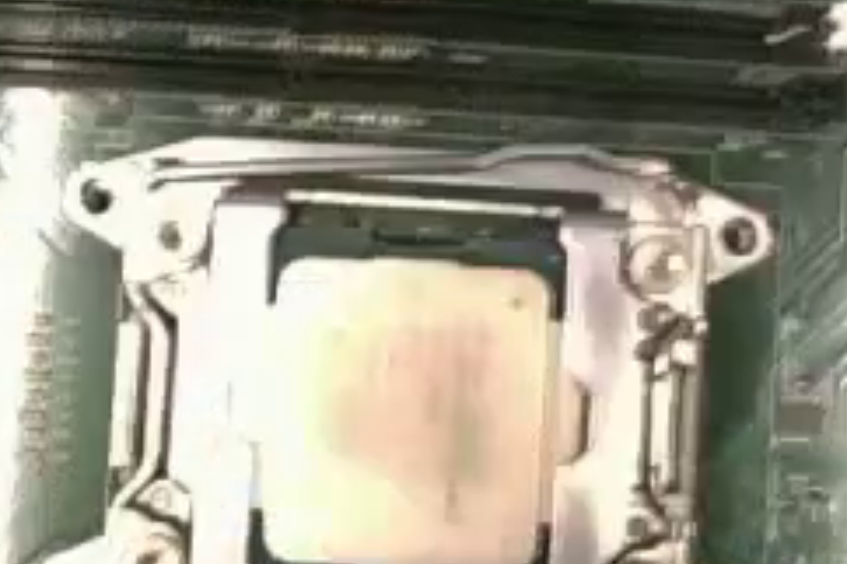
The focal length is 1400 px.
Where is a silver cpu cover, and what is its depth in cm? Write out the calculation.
Position in the image: (411, 418)
Edges: (116, 392), (699, 424)
Apparent span = sqrt((699 - 116)^2 + (424 - 392)^2) = 584 px
Real span: about 8.3 cm
Depth = focal length * real span / apparent span = 1400 * 8.3 / 584 = 19.9 cm
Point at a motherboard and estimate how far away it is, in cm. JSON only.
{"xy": [29, 296], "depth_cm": 20.1}
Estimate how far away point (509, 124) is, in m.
0.203
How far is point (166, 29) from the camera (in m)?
0.202
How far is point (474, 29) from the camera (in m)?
0.204
